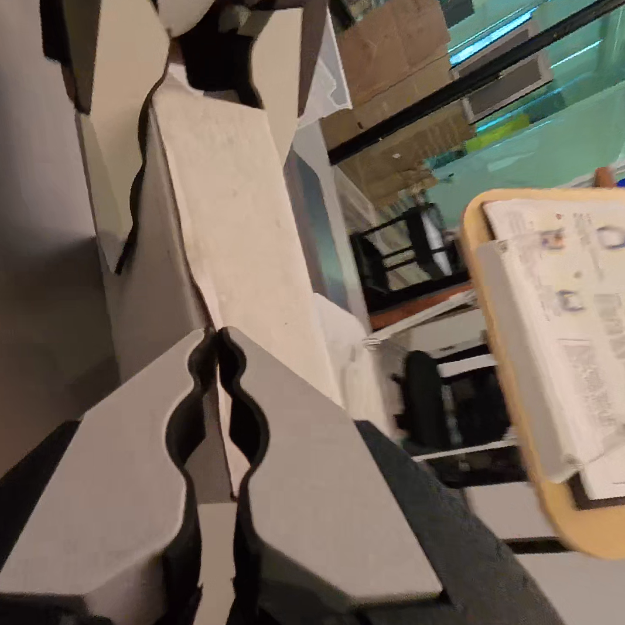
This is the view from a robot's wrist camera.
Ranking the point at (561, 241) and the point at (499, 9) by depth, the farther comes out as the point at (499, 9).
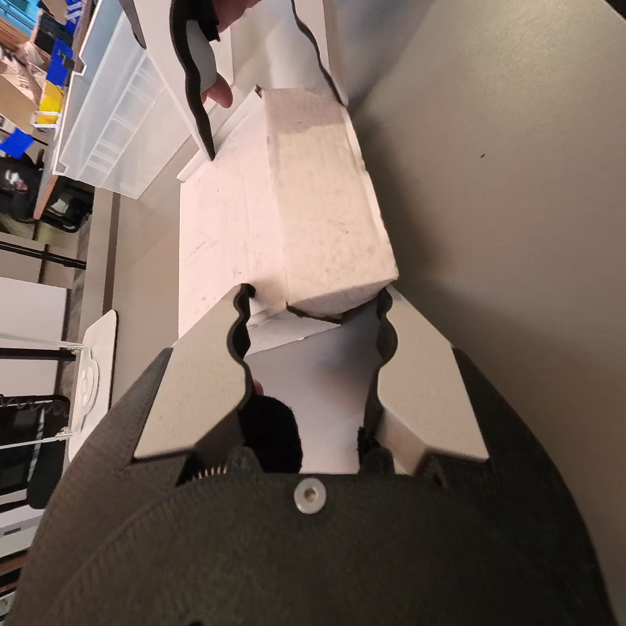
Ranking the point at (8, 382) and the point at (50, 184) by depth, the farther comes out as the point at (8, 382).
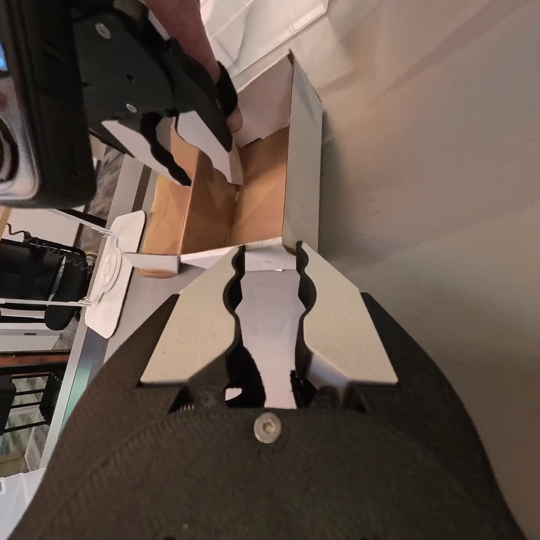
Ranking the point at (28, 465) and the point at (46, 274) by depth, the farther comes out as the point at (28, 465).
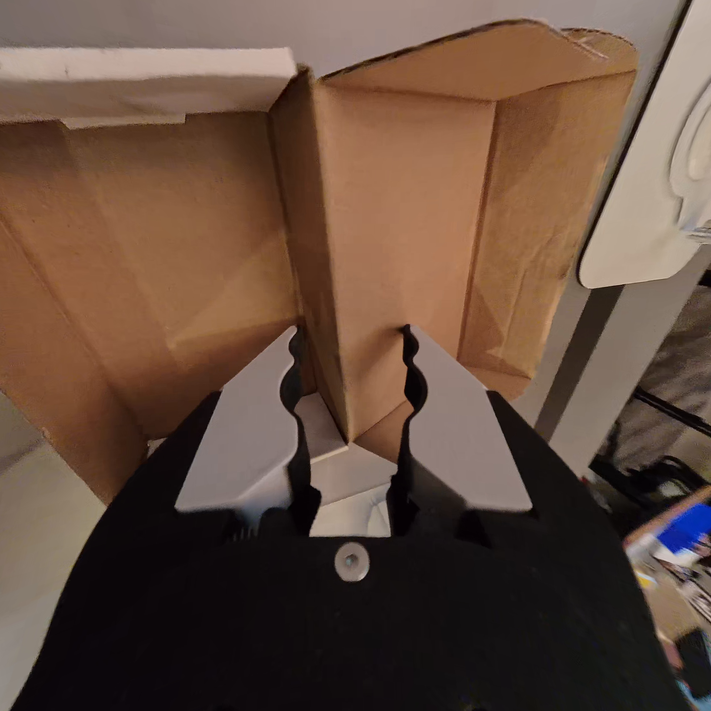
Ranking the point at (392, 416) and the point at (19, 100) by depth, the farther comes out as the point at (392, 416).
